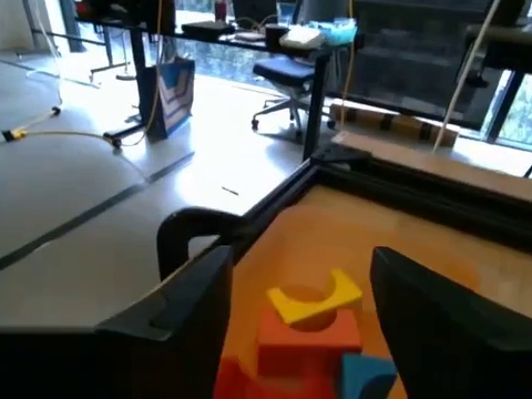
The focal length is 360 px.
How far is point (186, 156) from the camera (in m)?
2.31
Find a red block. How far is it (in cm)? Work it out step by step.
Location: (294, 349)
Edges: (257, 341), (360, 341)
Span in pixels = 360 − 257 = 103 px
Actual span ≈ 6.0 cm
Depth = focal length × actual span / span in pixels = 360 × 6.0 / 103 = 21.0 cm
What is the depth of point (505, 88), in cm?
258.2
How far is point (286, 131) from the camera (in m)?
2.74
